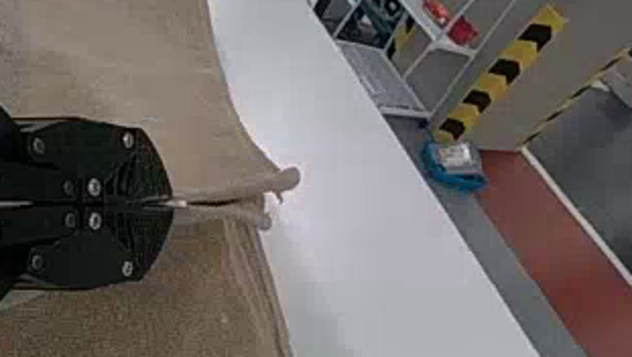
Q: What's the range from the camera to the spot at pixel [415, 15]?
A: Approximately 2.00 meters
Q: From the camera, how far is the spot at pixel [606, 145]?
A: Approximately 3.97 meters
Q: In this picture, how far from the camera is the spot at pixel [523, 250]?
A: Approximately 2.12 meters
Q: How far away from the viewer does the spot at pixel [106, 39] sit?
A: Approximately 0.38 meters
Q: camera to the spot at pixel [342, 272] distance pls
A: Approximately 0.34 meters
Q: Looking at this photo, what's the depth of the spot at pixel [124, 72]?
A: Approximately 0.36 meters
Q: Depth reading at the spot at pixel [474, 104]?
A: Approximately 2.24 meters
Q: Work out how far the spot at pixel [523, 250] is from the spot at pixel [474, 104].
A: Approximately 0.76 meters
